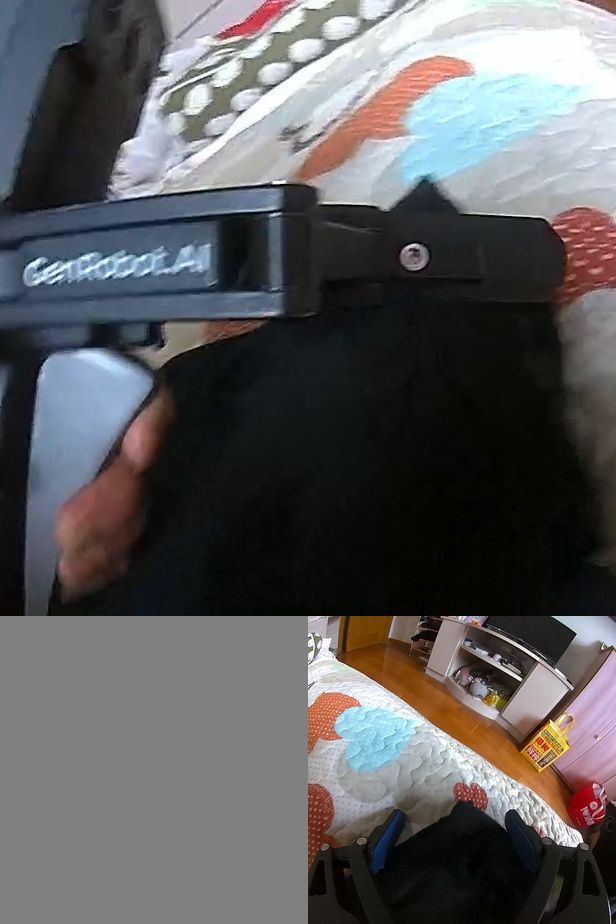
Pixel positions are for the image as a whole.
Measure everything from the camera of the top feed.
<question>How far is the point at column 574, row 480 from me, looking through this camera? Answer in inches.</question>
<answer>4.2in</answer>
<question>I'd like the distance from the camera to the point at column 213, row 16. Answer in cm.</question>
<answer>201.5cm</answer>
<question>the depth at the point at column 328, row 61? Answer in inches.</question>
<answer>24.3in</answer>
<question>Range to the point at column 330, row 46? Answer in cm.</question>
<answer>63.2cm</answer>
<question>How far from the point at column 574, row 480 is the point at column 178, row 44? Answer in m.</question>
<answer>2.333m</answer>
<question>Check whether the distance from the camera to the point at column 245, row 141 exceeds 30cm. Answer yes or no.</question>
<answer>Yes</answer>
